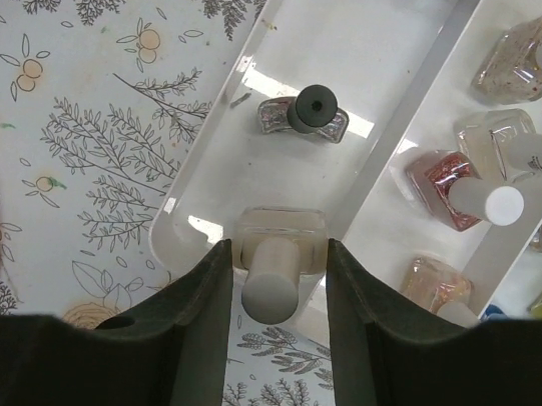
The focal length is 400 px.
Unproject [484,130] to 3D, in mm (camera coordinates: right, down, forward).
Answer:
(99, -34, 178)

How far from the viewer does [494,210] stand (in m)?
0.14

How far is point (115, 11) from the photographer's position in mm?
194

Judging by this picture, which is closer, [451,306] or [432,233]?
[451,306]

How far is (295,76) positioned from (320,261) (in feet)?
0.34

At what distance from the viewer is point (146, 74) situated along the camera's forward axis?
0.20 metres

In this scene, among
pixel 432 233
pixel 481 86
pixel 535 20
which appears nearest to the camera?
pixel 535 20

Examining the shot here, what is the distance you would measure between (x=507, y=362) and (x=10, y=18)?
243 millimetres

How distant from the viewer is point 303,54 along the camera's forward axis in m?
0.20

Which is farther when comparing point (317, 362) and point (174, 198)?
point (317, 362)

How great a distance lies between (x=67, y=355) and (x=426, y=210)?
0.20 meters

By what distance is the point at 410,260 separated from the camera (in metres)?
0.22

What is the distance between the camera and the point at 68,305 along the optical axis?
8.73 inches

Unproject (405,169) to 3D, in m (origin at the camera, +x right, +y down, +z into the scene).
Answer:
(0.072, -0.018, 0.207)

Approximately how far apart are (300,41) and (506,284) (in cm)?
17.7

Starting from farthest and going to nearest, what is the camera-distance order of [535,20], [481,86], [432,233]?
[432,233], [481,86], [535,20]

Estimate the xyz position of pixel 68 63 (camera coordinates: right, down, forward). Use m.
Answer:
(-0.101, -0.070, 0.199)

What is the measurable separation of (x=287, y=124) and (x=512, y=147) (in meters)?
0.10

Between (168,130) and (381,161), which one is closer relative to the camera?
(381,161)

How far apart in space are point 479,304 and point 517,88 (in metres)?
0.10

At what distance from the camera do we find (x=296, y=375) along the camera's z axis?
230mm

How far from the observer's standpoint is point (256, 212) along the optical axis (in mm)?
160

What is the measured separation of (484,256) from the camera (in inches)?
8.12
